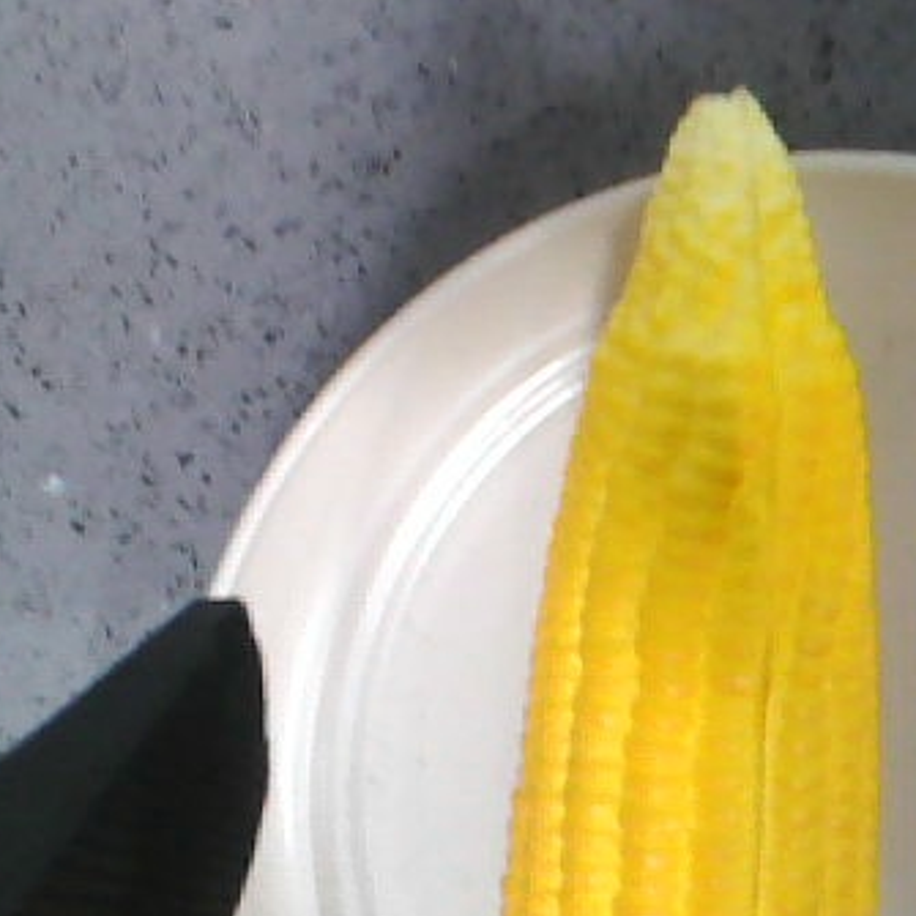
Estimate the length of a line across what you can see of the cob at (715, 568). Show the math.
Real size ≈ 4.1 cm
Opposite edges: (548, 568), (870, 568)
Size in the image = 870 - 548 = 322 px
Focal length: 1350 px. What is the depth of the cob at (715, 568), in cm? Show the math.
Distance = focal length * real size / size in the image = 1350 * 4.1 / 322 = 17.2 cm
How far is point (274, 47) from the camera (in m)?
0.246
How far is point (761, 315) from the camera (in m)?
0.166
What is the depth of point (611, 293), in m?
0.204
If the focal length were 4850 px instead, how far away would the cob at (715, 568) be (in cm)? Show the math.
Distance = focal length * real size / size in the image = 4850 * 4.1 / 322 = 61.8 cm
